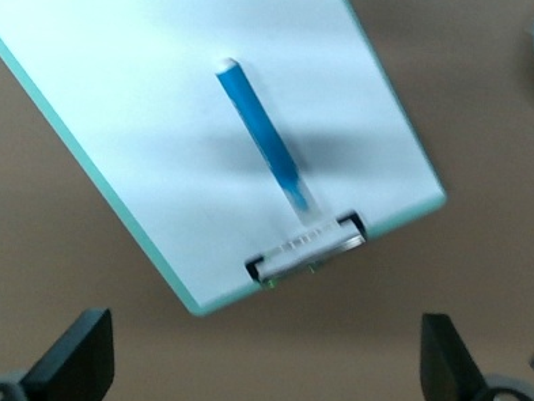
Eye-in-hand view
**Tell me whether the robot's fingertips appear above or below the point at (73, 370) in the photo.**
Above.

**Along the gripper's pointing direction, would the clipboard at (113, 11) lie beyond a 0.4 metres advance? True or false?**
False.

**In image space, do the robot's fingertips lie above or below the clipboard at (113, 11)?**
Below.

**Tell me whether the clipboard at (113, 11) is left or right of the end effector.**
left

